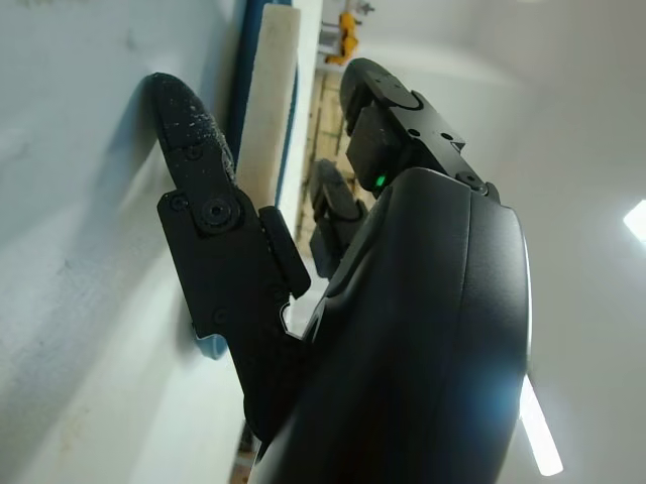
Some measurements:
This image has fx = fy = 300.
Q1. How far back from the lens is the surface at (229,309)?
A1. Approximately 0.073 m.

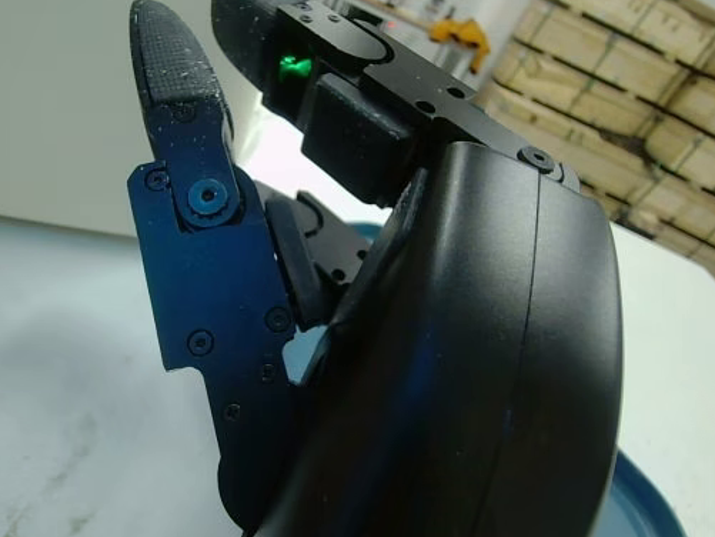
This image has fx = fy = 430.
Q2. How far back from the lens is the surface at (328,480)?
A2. Approximately 0.056 m.

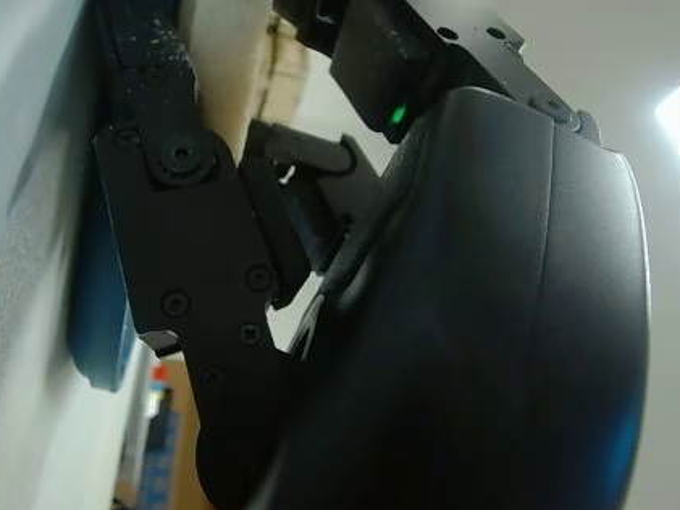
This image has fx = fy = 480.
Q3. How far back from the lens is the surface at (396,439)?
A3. Approximately 0.055 m.

